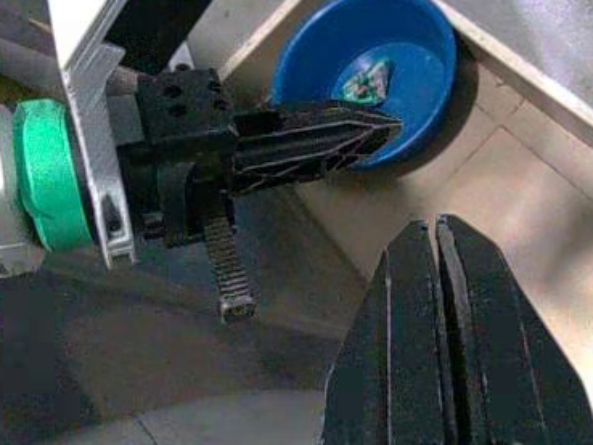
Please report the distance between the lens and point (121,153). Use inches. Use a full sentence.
Looking through the camera, point (121,153) is about 9.1in away.
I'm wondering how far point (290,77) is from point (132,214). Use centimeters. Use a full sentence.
The estimated distance from point (290,77) to point (132,214) is 79.9cm.
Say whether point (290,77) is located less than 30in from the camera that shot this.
no
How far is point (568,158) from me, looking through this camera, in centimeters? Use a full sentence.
Looking through the camera, point (568,158) is about 83.3cm away.
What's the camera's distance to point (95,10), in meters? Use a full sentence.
In this image, the depth of point (95,10) is roughly 0.176m.
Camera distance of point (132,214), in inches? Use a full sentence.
The camera is separated from point (132,214) by 9.5in.
